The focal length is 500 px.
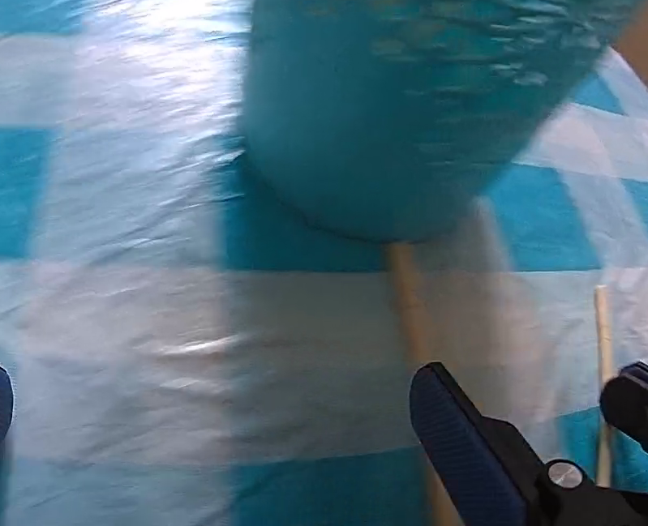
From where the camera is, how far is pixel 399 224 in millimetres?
159

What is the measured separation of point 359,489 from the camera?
12.3 cm

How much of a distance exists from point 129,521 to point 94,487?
0.47 inches

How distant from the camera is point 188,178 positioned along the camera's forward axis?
15.8 centimetres

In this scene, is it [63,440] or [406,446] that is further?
[406,446]

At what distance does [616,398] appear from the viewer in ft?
0.486

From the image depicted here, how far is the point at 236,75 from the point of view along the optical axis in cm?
19.2

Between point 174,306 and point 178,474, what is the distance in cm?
4.7

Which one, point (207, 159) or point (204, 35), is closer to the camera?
point (207, 159)

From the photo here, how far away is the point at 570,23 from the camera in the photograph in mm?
91

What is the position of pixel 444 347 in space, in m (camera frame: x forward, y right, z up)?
(0.154, 0.039, -0.026)

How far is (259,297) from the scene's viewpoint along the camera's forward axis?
0.471ft

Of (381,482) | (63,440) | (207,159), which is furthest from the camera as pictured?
(207,159)

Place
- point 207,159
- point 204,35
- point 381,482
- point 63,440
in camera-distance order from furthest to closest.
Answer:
point 204,35, point 207,159, point 381,482, point 63,440

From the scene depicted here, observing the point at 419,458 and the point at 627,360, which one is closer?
the point at 419,458

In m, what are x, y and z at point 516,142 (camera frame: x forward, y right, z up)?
(0.132, 0.056, 0.033)

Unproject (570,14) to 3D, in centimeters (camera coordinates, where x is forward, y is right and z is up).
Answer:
(8.8, 5.6, 5.0)

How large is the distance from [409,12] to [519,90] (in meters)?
0.035

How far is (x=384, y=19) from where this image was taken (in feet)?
0.321

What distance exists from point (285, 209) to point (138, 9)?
0.416 feet

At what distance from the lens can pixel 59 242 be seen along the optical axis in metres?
0.131

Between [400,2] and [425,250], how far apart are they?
94mm
